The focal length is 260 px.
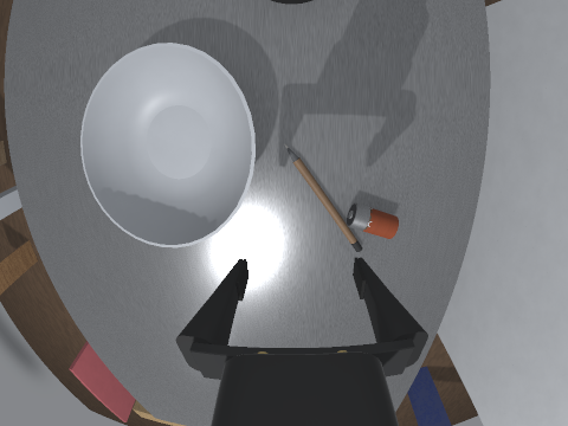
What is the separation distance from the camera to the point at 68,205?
0.282 metres

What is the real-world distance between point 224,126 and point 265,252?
146mm

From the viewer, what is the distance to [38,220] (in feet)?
0.976

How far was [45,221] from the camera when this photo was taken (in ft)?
0.974

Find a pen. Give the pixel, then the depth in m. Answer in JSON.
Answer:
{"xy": [324, 199], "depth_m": 0.253}

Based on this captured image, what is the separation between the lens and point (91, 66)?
211 millimetres

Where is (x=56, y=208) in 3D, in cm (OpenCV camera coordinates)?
(-35.4, -0.6, 28.6)

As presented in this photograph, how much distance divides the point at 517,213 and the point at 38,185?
97.4 centimetres

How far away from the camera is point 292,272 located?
300 mm

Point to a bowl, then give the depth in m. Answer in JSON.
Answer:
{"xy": [168, 144], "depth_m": 0.243}

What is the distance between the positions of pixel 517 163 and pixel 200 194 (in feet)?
2.222

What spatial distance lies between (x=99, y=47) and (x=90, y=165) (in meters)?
0.145

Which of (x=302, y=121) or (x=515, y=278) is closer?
(x=302, y=121)

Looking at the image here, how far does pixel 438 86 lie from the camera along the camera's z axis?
207 mm

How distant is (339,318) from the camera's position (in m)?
0.328

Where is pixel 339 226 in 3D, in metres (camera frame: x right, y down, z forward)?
(0.058, 0.015, 0.266)

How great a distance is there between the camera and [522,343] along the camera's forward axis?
367mm

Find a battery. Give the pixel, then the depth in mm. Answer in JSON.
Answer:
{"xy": [372, 221], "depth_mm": 242}

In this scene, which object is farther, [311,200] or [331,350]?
[311,200]

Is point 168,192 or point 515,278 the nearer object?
point 168,192
